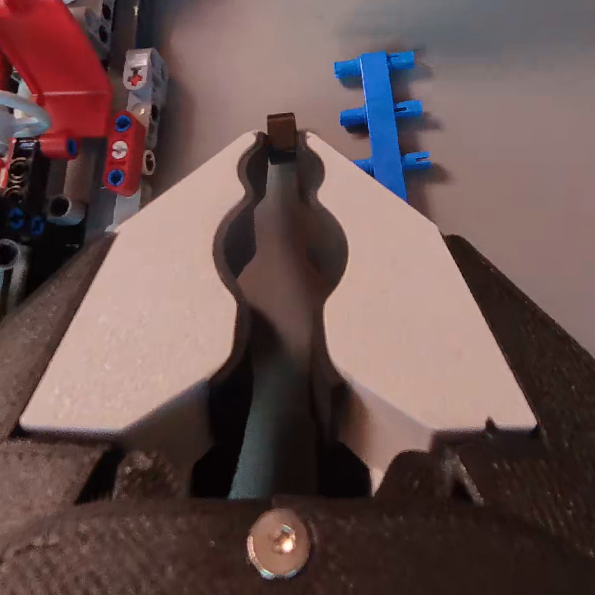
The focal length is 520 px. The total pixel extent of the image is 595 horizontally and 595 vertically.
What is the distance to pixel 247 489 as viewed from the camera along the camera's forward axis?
0.487ft

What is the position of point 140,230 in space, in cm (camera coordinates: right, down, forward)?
(-2.9, -1.4, 9.5)

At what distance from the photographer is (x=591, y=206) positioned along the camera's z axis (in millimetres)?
139

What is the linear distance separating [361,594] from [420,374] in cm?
2.9

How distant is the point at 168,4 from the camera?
162 millimetres

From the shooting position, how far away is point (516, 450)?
6.8cm

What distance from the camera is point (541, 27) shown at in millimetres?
143

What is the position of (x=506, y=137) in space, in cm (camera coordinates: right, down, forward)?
(6.0, -4.7, 14.3)

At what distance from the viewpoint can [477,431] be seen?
70 mm

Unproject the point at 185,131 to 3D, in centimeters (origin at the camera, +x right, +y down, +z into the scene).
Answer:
(-3.6, -5.5, 15.8)

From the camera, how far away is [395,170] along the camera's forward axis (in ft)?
0.461

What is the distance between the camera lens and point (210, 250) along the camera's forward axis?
3.60 inches

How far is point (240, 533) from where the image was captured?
0.187 ft
